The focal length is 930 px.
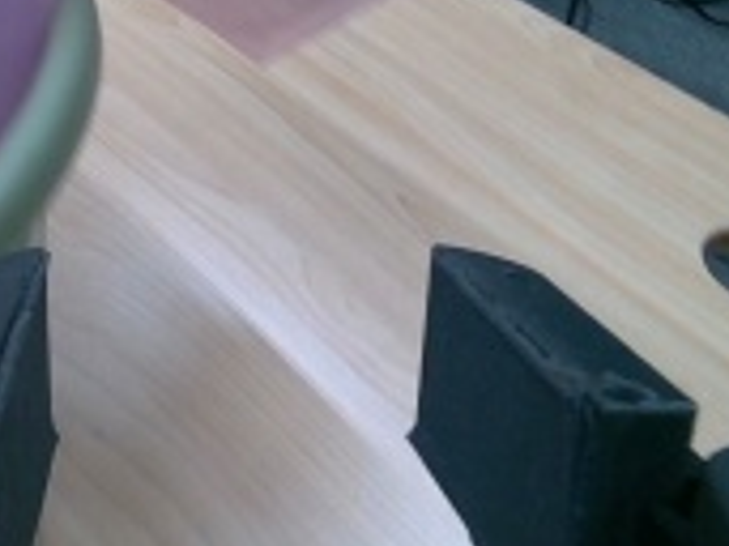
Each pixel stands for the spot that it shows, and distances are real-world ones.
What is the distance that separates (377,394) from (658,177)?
0.654 ft

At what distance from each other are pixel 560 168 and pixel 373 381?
0.17m

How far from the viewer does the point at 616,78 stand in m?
0.53

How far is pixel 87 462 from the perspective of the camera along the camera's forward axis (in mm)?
319

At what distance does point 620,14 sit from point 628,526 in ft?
6.31

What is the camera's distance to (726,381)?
399 millimetres

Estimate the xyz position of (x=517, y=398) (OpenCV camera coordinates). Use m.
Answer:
(0.013, 0.011, 0.085)

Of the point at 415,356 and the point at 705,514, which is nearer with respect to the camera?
the point at 705,514

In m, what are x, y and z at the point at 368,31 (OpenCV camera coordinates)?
(0.000, -0.136, 0.531)

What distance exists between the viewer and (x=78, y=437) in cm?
32.5

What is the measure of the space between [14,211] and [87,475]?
0.659 feet

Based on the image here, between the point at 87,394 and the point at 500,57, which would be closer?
the point at 87,394

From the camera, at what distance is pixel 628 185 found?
474mm

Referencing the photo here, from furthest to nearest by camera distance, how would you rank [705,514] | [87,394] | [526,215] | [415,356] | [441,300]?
1. [526,215]
2. [415,356]
3. [87,394]
4. [441,300]
5. [705,514]

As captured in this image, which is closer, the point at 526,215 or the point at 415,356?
the point at 415,356

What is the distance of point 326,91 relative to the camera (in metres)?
0.49

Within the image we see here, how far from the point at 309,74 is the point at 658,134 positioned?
0.18m

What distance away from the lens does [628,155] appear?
489 millimetres

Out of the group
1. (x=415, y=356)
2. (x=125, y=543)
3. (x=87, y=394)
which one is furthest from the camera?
(x=415, y=356)

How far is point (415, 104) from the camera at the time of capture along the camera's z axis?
49.2 cm

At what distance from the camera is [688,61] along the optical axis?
5.883ft

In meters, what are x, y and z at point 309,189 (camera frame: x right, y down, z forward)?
(-0.027, -0.039, 0.435)

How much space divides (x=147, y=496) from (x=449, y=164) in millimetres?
227
